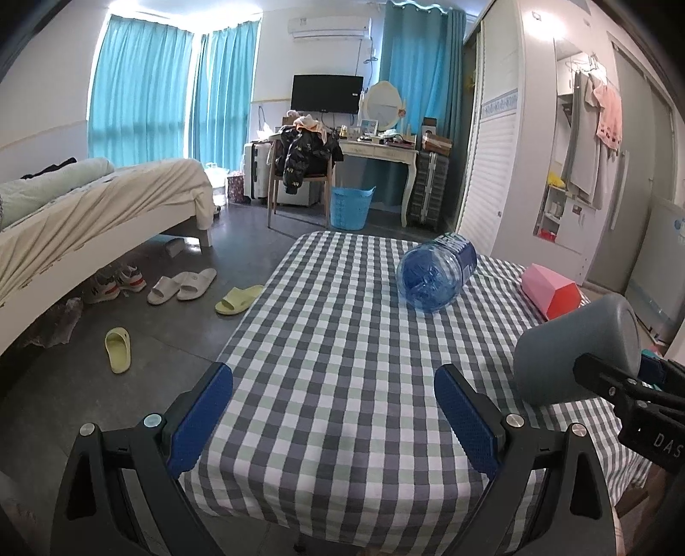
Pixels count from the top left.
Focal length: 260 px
* **estimated depth of pixel (x=363, y=389):** 0.178 metres.
* **measured depth of pixel (x=502, y=350):** 0.220 metres.
* **shallower of pixel (x=480, y=124) and pixel (x=172, y=353):** Pixel (x=172, y=353).
* **pixel (x=189, y=131) camera distance:** 2.636 metres.
* **pixel (x=240, y=408) z-depth:** 0.153 metres.
